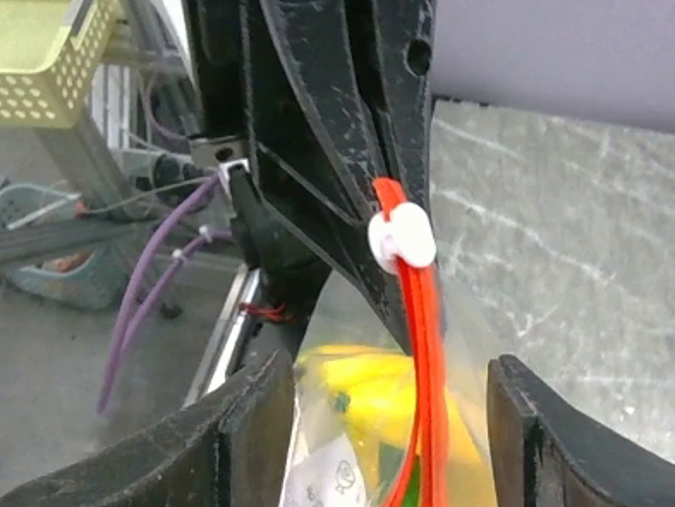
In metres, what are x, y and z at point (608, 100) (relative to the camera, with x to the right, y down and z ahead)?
(0.287, -0.162, 0.691)

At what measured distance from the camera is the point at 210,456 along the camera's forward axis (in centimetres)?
9.2

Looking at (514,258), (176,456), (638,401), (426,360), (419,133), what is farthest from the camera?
(514,258)

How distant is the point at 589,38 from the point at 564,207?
0.17 metres

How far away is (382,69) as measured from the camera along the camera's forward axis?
178 mm

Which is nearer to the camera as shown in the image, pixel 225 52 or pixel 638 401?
pixel 225 52

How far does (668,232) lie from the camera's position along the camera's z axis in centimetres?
59.5

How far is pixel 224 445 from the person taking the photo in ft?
0.32

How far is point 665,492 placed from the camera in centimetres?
6.7

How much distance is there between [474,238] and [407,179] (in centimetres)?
43.8

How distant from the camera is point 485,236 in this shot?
23.98 inches

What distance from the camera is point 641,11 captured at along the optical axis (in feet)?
1.97

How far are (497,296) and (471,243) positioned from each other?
6.0cm

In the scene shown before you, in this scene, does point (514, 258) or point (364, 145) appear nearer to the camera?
point (364, 145)

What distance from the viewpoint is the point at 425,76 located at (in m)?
0.18

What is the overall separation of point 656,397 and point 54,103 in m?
0.61

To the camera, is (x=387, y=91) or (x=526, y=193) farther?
(x=526, y=193)

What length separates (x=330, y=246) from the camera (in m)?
0.21

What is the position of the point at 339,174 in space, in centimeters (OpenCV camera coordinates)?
(0.1, -2.1, 18.2)

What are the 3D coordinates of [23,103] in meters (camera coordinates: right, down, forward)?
(-0.297, -0.142, 0.687)

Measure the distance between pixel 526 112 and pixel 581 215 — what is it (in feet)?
0.47

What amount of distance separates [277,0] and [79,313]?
4.029 feet

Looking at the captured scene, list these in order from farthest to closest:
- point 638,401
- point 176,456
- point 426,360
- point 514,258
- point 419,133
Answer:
point 514,258 → point 638,401 → point 419,133 → point 426,360 → point 176,456
